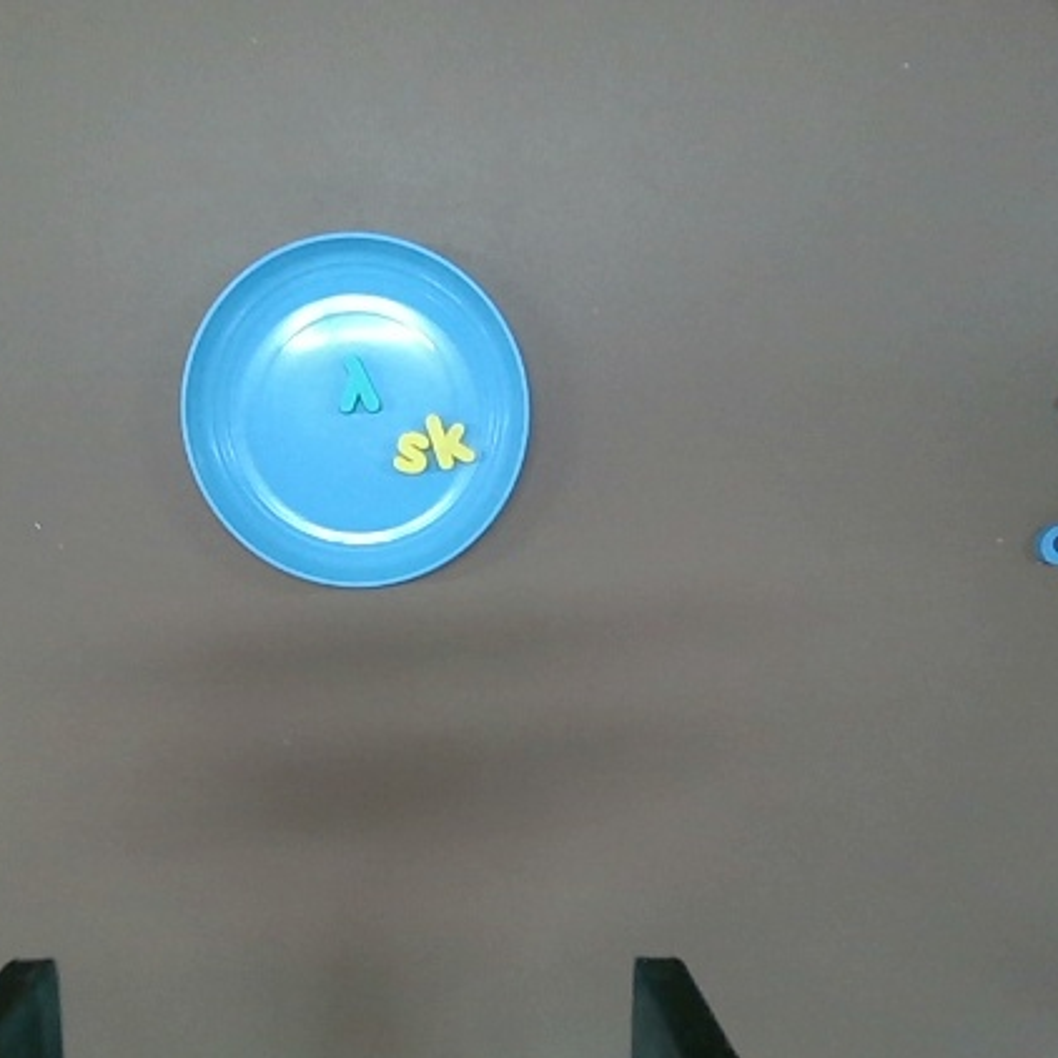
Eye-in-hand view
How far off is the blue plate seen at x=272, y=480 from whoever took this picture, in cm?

Depth: 57.2 cm.

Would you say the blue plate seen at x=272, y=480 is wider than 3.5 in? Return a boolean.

True

